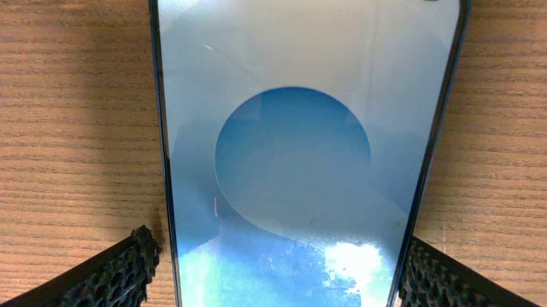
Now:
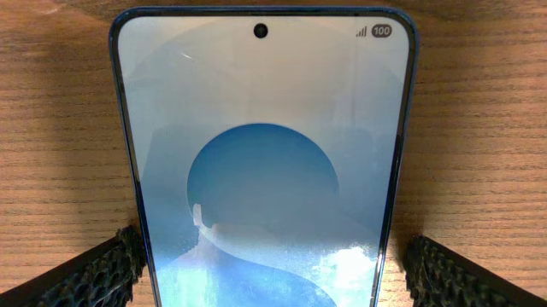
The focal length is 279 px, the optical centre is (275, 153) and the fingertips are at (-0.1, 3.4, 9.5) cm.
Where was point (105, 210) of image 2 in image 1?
[135, 198]
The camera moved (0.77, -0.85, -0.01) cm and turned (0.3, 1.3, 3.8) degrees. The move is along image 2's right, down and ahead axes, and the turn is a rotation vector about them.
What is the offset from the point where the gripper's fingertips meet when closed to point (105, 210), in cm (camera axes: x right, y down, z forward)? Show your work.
Same point in image 1: (135, 198)
Lens distortion: small
With the camera's turn undone = (135, 198) rotated by (-0.3, -1.3, -3.8) degrees = (130, 210)
Disparity in x = 130 − 105 = 25 px
Pixels from centre = 130 − 275 = -145 px
Depth = (focal length × move right − pixels from centre × move ahead) / disparity = (279 × 0.77 − (-145) × (-0.01)) / 25 = (214.83 − 1.45) / 25 = 213.38 / 25 = 8.5 cm
Right of the camera = (x − centre x) × depth / focal length = (105 − 275) × 8.5 / 279 = -5.2 cm
Down from the camera = (y − centre y) × depth / focal length = (210 − 153) × 8.5 / 279 = 1.7 cm
From the fingertips = (right, down, depth) − fingertips = (-5.2, 1.7, 8.5) − (-0.1, 3.4, 9.5) = (-5.1, -1.7, -1.0) cm
Between the fingers? no
